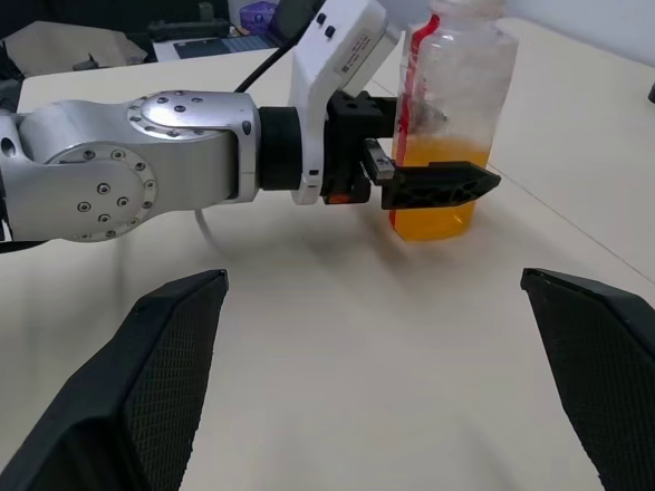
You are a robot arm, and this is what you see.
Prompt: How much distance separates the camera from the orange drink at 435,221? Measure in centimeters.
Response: ~29.9cm.

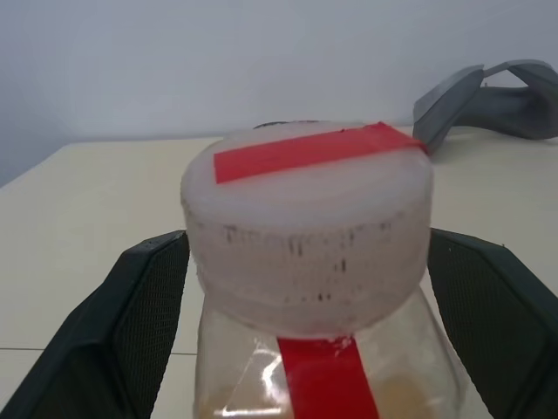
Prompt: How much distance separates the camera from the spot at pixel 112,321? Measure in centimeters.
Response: ~5.8cm.

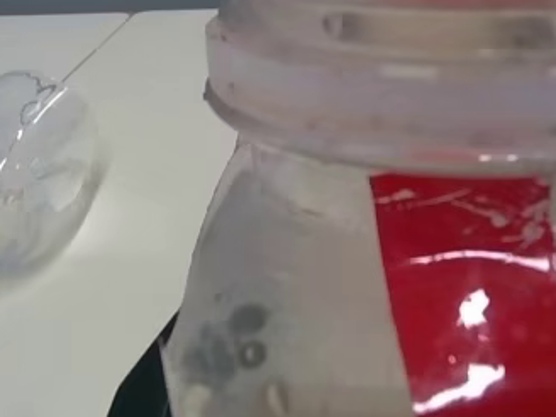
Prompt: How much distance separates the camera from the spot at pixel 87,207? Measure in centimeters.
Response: ~33.9cm.

